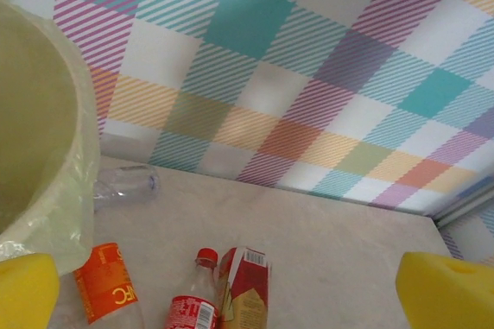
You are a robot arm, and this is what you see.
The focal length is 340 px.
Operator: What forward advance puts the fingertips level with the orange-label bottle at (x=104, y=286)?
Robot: around 0.203 meters
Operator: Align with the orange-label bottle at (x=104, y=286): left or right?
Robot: left
